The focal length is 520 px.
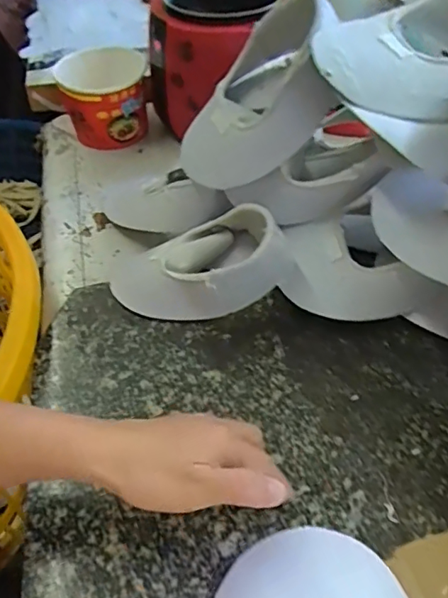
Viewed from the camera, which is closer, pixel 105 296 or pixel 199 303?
pixel 199 303

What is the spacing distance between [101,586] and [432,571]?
19.9cm

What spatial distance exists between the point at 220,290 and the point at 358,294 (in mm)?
118

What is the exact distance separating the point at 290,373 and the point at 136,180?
12.37 inches

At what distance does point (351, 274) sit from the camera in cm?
44.8

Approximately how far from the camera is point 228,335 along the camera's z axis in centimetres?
44.6

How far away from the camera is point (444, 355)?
0.427 metres

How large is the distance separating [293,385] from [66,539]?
0.635 ft

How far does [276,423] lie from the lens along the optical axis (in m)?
0.392

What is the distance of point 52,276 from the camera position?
53.1 centimetres

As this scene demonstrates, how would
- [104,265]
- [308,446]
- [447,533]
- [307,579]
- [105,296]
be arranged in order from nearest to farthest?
1. [307,579]
2. [447,533]
3. [308,446]
4. [105,296]
5. [104,265]

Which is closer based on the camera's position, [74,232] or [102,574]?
[102,574]

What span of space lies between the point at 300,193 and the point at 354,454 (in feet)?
0.731

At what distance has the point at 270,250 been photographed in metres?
0.409

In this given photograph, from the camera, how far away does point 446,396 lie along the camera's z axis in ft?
1.335

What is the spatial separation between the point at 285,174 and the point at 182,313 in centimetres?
15.0

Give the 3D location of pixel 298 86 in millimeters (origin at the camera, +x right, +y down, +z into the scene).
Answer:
(58, -167, 409)

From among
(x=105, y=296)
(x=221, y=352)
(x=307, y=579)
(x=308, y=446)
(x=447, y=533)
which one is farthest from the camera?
(x=105, y=296)

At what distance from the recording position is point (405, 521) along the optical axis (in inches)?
13.53

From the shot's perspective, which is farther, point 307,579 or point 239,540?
point 239,540

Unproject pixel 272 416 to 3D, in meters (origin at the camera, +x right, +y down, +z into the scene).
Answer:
(0.036, 0.088, 0.396)

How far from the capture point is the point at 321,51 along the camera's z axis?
377mm

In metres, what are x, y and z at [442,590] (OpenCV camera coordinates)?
(0.127, 0.169, 0.310)
